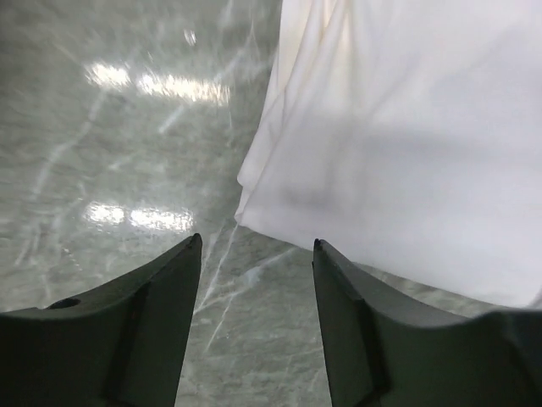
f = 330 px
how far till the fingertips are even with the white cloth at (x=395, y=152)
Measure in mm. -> 92 millimeters
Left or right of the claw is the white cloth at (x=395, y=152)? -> Right
